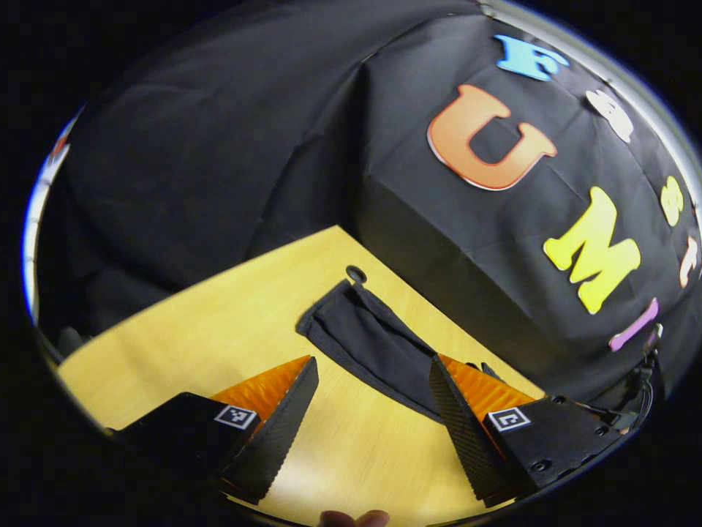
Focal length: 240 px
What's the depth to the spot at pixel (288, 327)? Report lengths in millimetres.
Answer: I'd estimate 317 mm.
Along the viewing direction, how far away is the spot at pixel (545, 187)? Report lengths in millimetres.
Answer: Estimated at 415 mm.
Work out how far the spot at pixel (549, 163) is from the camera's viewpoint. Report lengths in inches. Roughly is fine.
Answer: Looks like 15 in.
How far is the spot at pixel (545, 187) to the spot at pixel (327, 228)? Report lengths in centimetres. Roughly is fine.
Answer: Somewhere around 64 cm.
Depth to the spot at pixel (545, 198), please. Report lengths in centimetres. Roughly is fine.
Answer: 42 cm or so.
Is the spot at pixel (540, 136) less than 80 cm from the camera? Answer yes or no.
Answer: yes
